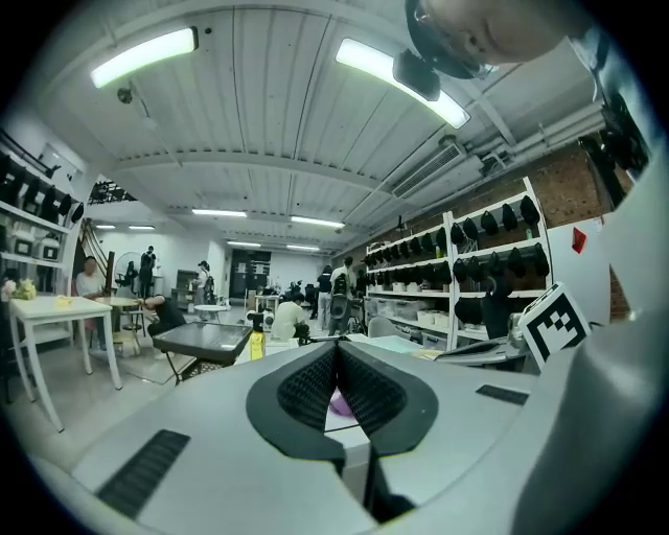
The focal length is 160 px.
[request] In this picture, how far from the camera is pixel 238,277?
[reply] approx. 468.0 cm
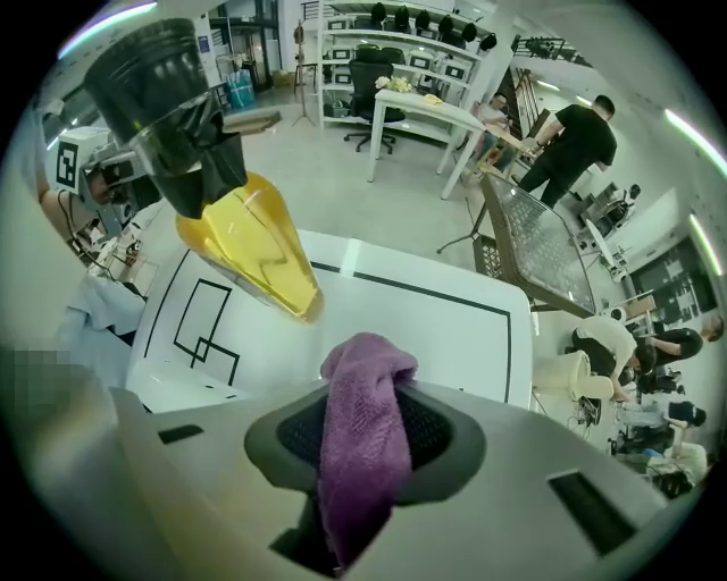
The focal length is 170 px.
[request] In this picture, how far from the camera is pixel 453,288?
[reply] approx. 21.3 cm
